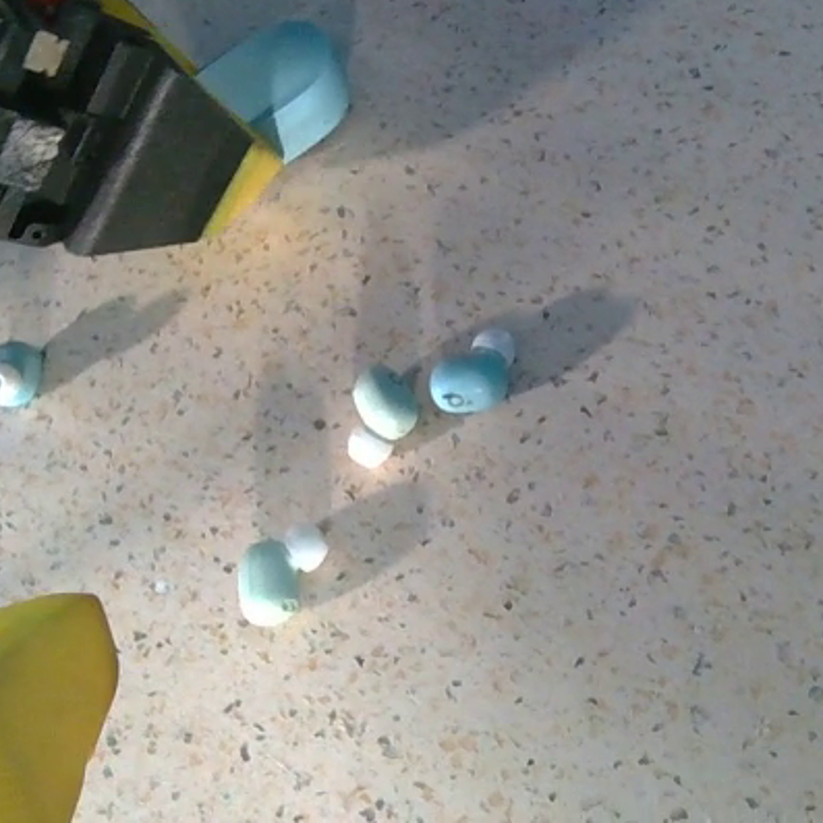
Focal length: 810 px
How much reach is still needed along the approach axis to get level with the case at pixel (289,79)? Give it in m. Digits only.
0.205
how much left or right till im lined up with the case at pixel (289,79)
Give it in m. Digits only. Count right as positive.
-0.071
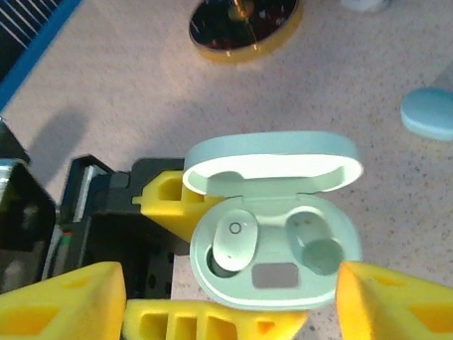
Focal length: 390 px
How much reach is still needed along the approach axis to get level with the closed blue oval pebble at pixel (438,112)? Give it in m. Digits only.
0.241
how much left or right till im lined up with the charging case at pixel (277,268)
Give it in m. Digits only. Positive means right.
0.017
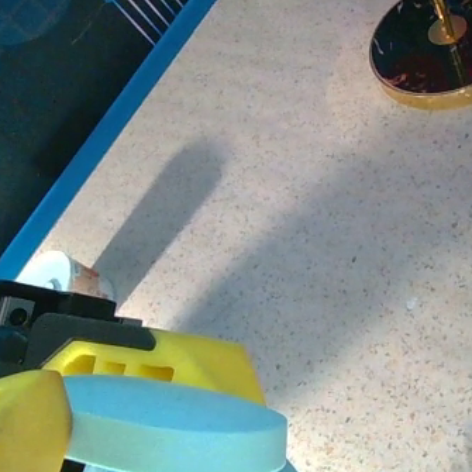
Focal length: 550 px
how much left or right till im lined up with the lid at pixel (166,429)
Give it in m. Digits only. Use signs: + is right.
-0.024
